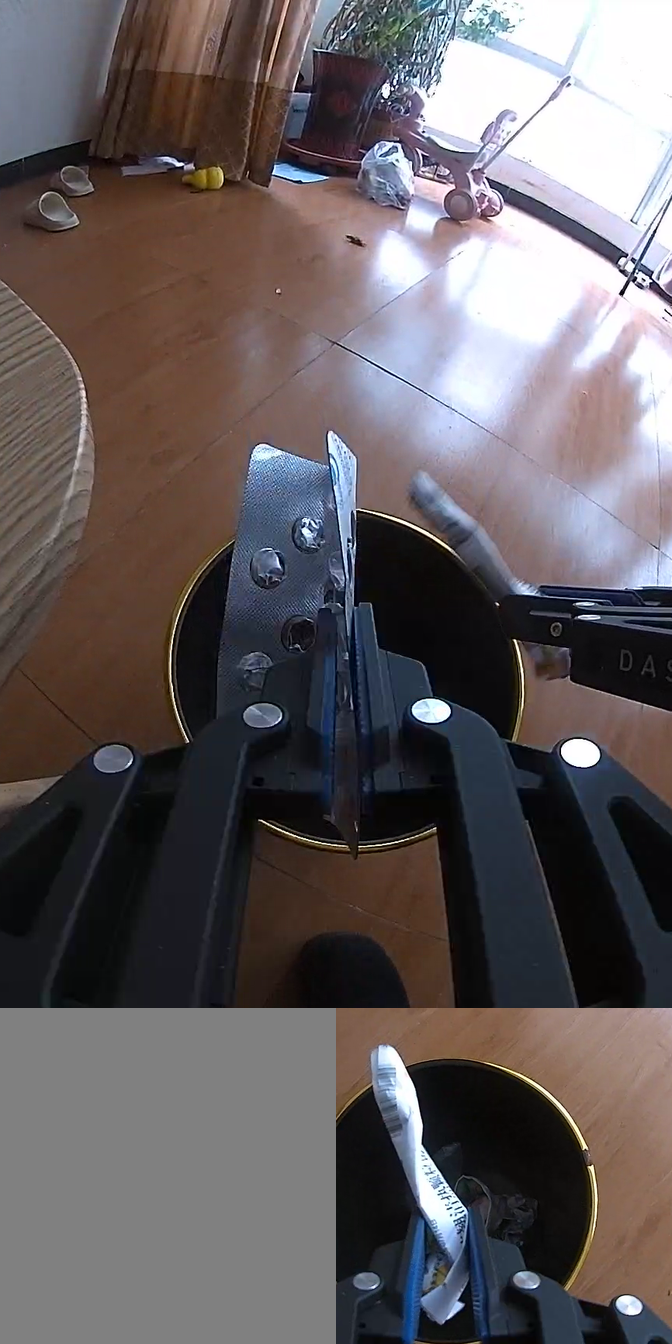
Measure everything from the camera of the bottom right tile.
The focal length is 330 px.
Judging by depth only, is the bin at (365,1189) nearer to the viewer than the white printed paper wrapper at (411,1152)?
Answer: No
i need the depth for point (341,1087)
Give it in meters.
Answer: Approximately 0.548 meters
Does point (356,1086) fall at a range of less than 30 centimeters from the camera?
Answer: No
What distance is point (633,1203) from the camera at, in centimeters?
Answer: Approximately 49.6 centimeters
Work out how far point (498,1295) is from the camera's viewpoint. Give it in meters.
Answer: Approximately 0.078 meters
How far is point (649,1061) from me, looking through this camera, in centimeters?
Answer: Approximately 53.6 centimeters
